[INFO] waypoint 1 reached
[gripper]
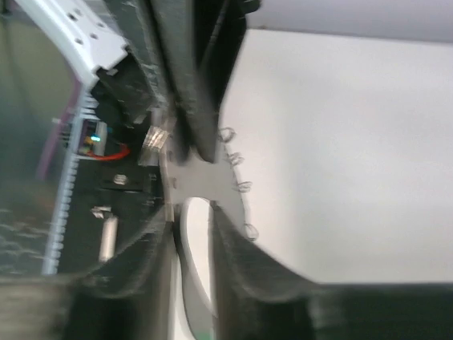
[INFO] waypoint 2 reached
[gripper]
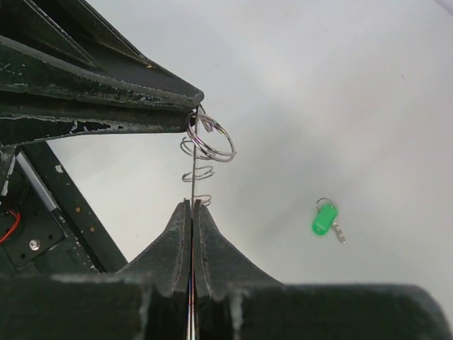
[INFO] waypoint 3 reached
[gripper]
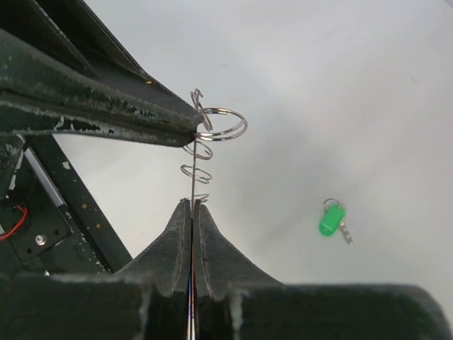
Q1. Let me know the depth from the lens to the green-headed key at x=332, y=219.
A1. ~48.5 cm

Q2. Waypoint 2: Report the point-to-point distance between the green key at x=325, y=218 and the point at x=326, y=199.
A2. ~3.0 cm

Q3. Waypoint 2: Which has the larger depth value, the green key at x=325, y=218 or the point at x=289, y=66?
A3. the point at x=289, y=66

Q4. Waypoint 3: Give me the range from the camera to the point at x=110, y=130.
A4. ~10.9 cm

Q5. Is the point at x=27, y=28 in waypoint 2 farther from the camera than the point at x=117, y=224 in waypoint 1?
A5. no

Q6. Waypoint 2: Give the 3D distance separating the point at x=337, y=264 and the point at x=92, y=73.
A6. ~44.7 cm

